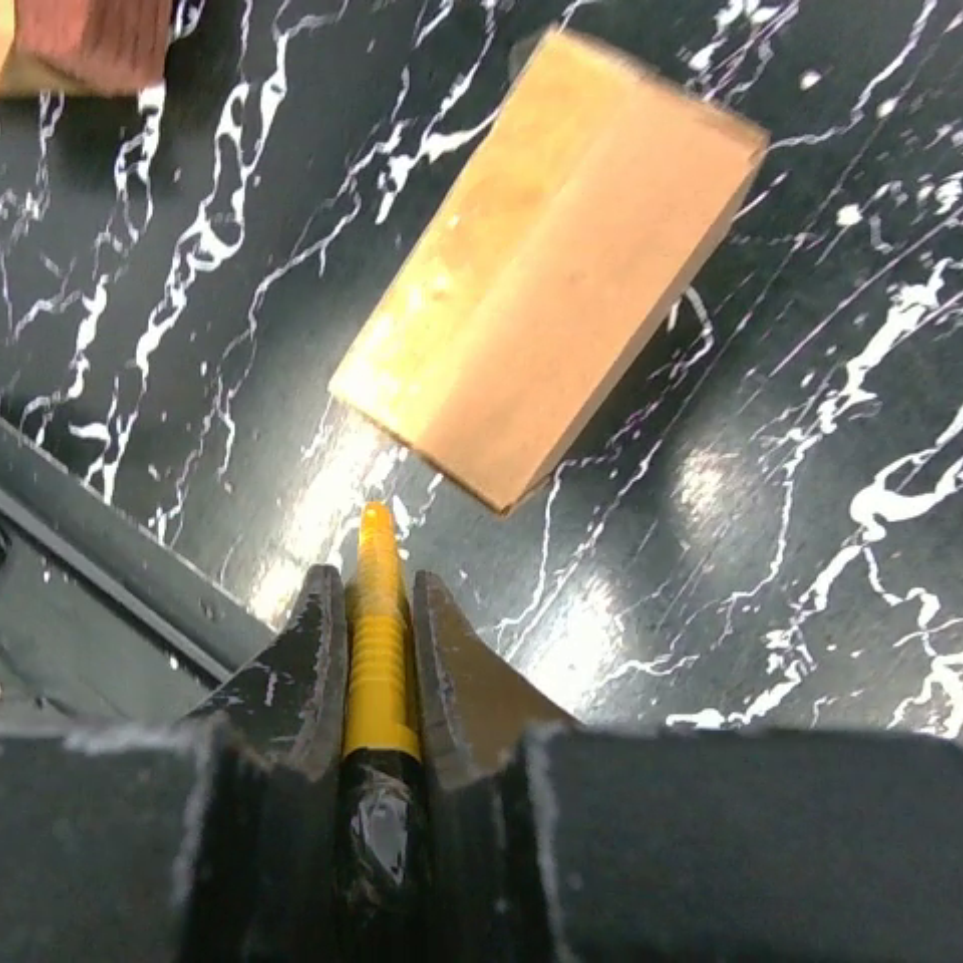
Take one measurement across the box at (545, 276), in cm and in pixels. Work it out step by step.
Physical size: about 11.0 cm
Endpoints: (431, 462), (666, 82)
Size in the image = sqrt((666 - 431)^2 + (462 - 82)^2) = 447 px
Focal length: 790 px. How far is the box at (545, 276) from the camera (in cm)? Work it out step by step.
Depth = focal length * physical size / size in the image = 790 * 11.0 / 447 = 19.4 cm
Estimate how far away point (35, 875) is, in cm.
3.0
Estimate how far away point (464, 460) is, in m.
0.211
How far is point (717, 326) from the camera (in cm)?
28.5
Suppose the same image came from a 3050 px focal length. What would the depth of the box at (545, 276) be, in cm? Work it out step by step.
Depth = focal length * physical size / size in the image = 3050 * 11.0 / 447 = 75.1 cm
